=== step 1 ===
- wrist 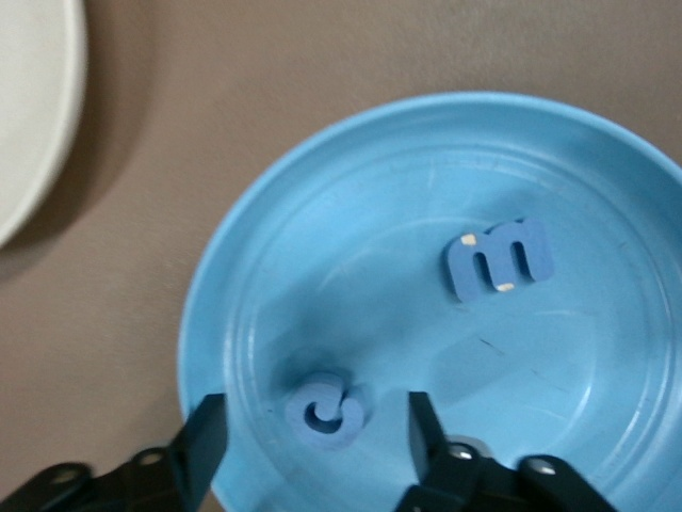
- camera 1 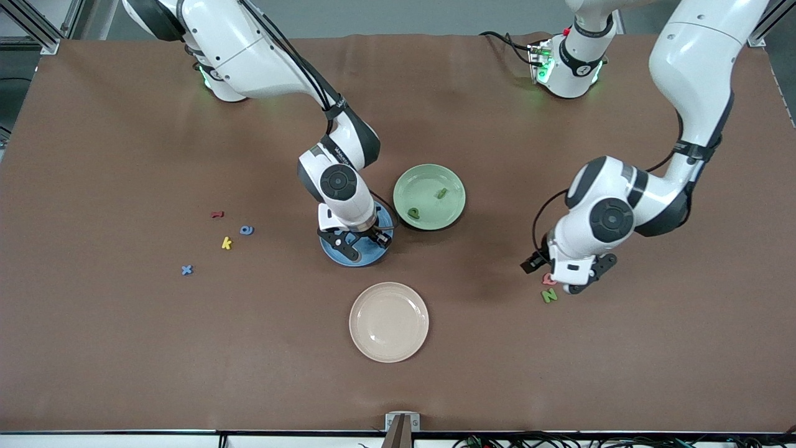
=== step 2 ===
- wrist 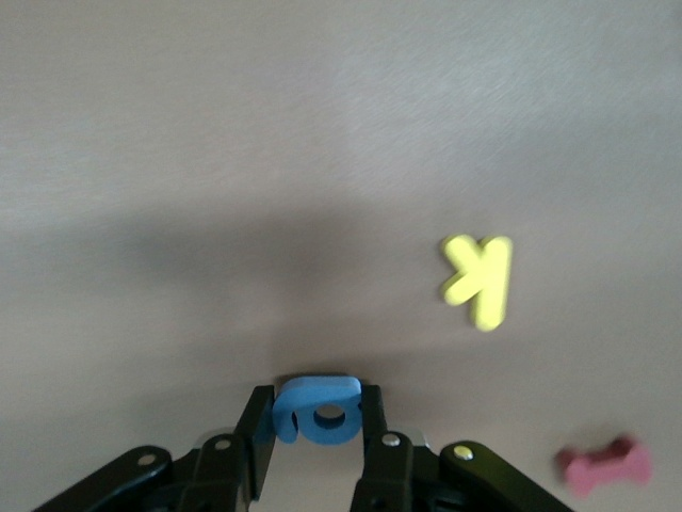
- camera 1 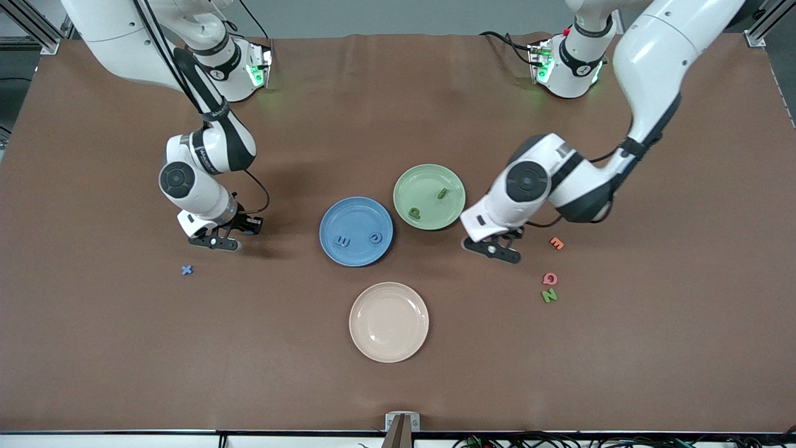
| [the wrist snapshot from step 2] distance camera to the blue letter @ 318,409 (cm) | 15.6 |
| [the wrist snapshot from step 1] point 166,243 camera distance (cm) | 16.7 |
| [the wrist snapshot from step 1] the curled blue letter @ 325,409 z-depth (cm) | 16.5 |
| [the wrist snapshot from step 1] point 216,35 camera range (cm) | 15.2 |
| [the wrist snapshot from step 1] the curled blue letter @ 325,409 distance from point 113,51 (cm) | 16.0 |
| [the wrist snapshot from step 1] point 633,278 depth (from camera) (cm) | 15.0 |
